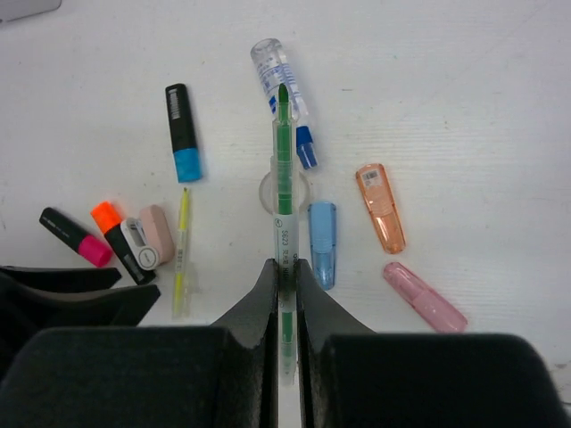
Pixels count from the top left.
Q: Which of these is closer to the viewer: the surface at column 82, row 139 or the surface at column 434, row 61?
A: the surface at column 434, row 61
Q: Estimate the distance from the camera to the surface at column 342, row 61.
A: 13.4 in
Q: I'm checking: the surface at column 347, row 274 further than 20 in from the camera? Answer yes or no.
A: no
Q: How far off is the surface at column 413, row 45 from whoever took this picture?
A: 12.7 in
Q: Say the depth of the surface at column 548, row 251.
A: 11.8 in
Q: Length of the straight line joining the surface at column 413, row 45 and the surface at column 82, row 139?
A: 15.0 in
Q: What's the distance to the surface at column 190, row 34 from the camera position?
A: 14.9 in
